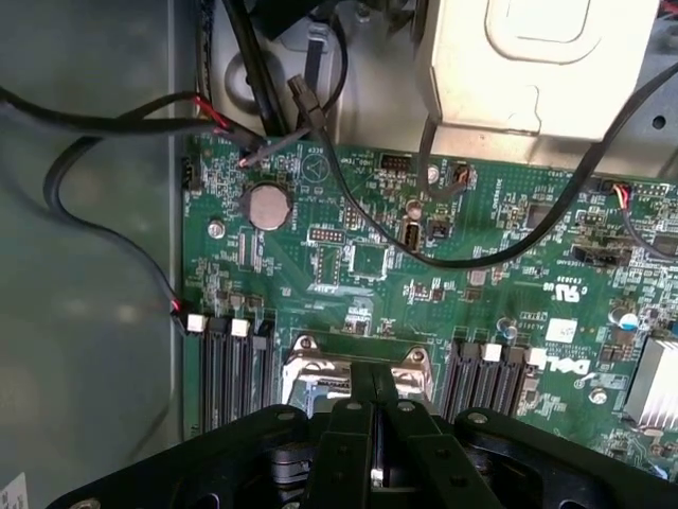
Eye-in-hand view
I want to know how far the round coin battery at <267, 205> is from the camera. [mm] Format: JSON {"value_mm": 188}
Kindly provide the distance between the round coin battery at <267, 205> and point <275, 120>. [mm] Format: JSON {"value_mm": 39}
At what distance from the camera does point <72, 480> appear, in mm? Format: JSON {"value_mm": 137}
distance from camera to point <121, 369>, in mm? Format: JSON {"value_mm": 162}
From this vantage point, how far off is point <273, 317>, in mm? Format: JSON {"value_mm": 208}
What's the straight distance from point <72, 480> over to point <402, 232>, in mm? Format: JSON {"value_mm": 154}
